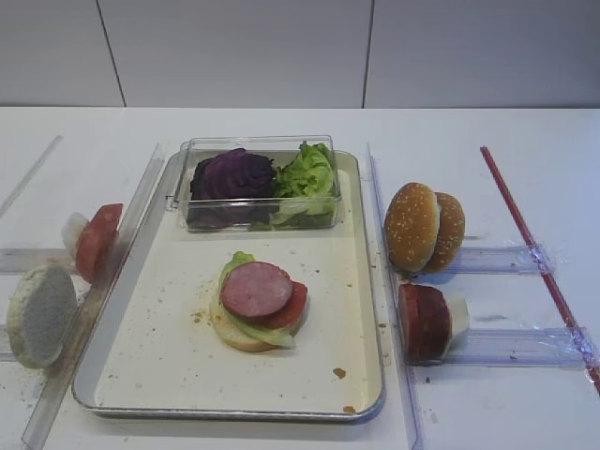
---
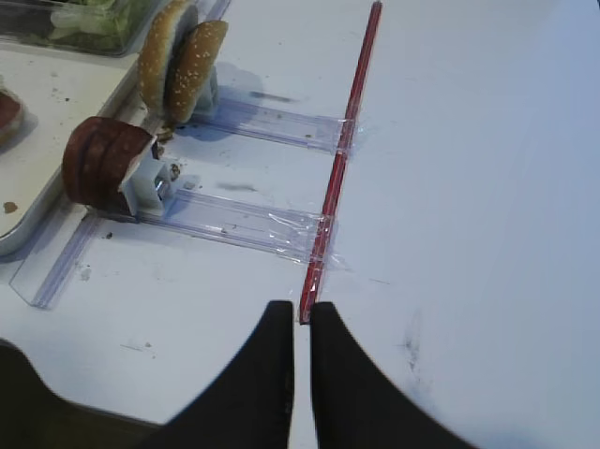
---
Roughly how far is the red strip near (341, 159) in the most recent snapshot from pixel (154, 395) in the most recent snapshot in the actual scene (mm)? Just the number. 216
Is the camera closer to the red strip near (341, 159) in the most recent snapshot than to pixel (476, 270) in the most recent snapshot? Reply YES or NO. NO
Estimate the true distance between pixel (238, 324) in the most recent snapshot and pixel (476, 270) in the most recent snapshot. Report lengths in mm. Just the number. 165
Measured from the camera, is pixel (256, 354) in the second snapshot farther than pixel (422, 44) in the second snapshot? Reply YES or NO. NO
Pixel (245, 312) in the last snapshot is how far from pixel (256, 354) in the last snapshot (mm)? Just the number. 206
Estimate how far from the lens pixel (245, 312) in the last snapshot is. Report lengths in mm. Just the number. 286
